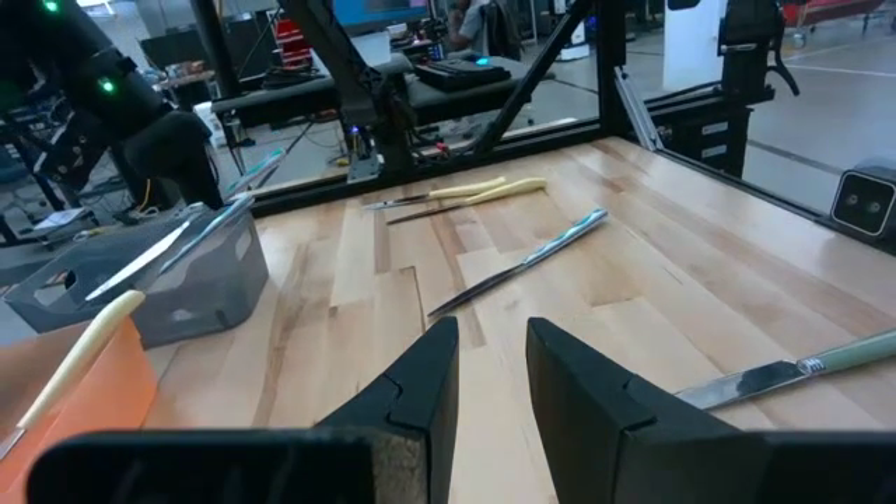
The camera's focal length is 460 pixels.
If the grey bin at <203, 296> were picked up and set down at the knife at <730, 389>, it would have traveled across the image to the right.
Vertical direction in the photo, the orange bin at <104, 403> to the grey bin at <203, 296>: up.
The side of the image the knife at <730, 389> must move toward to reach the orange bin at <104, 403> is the left.
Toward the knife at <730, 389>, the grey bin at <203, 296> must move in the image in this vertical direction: down.
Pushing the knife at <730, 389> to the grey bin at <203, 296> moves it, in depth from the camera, farther
